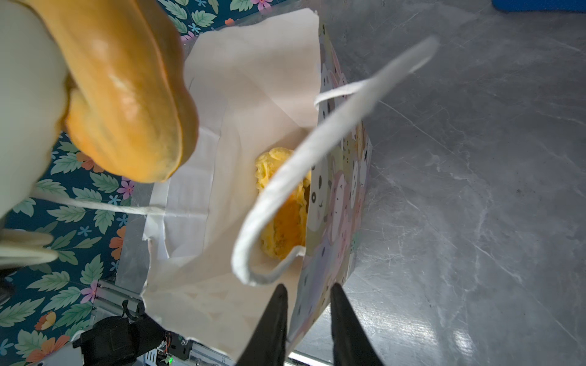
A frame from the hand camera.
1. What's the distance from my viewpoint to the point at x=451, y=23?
354 mm
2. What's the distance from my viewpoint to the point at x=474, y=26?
339 mm
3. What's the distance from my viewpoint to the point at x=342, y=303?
78 mm
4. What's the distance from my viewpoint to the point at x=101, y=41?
70 mm
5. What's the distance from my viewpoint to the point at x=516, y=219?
276 mm
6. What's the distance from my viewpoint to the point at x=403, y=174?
340 mm
